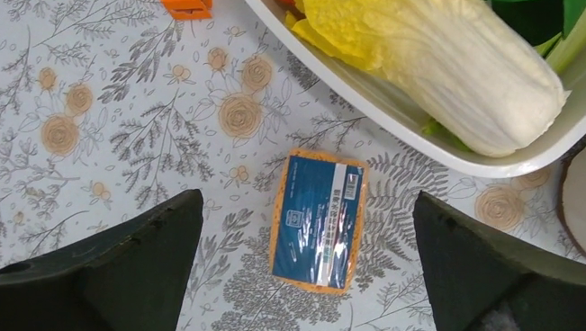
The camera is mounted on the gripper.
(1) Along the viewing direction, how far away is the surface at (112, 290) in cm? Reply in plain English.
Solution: Its depth is about 8.7 centimeters.
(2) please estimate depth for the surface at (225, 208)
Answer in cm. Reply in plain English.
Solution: Close to 35.9 centimeters.
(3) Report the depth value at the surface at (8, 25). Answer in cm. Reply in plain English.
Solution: That's 38.4 centimeters.
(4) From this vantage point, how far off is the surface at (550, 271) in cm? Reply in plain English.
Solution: 7.1 centimeters or so.
